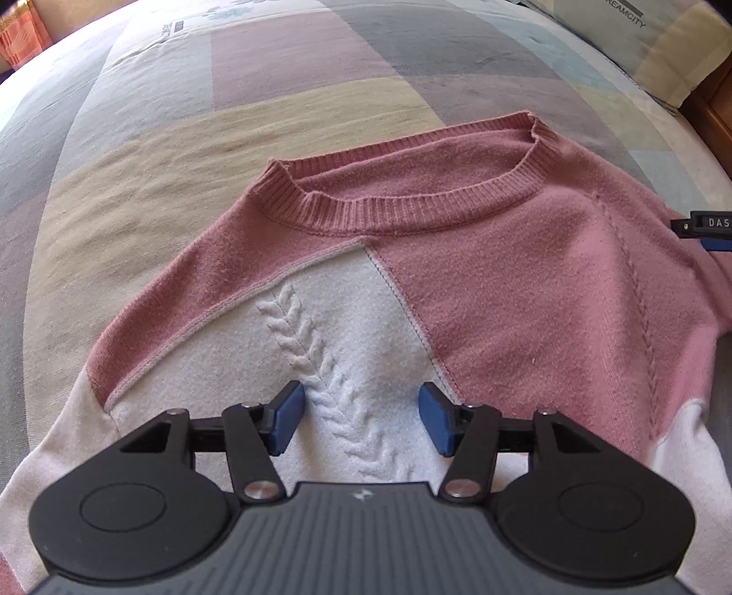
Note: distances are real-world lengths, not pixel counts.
1. How far are point x=243, y=130 and point x=412, y=132 from each other?
13.0 centimeters
2. How far are point x=114, y=422 and point x=601, y=95 from each other?
62.2 centimeters
3. How far are point x=156, y=505 and point x=189, y=316 from each other?
13.3 centimeters
4. Camera distance of point x=412, y=132?
23.2 centimeters
5. For this image, determine the depth of point x=114, y=422.
14.0 centimeters
6. What is the depth value of point x=307, y=548?
4.5 centimeters
7. Which of these two is further from the camera: point x=243, y=130, point x=601, y=95?
Point x=601, y=95
